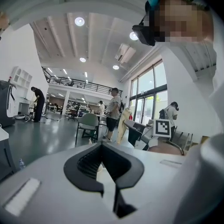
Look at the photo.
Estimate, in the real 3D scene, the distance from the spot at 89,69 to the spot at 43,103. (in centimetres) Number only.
588

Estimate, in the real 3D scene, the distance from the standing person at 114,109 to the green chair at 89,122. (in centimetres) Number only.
82

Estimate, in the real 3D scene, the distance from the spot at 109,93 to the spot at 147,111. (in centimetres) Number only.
405

